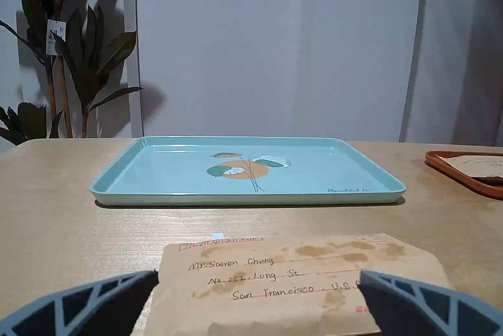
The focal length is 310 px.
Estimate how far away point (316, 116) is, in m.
1.490
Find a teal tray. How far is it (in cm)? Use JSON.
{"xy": [123, 177], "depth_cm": 37.5}
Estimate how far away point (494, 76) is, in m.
1.691
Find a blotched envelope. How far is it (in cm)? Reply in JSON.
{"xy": [285, 293], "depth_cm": 16.9}
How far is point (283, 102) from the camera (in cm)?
161.0
